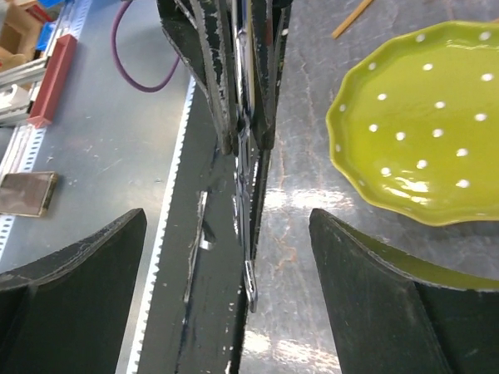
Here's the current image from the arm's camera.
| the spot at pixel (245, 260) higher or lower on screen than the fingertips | lower |
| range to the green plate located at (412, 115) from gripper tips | 24.5 cm |
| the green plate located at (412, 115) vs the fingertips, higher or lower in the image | higher |
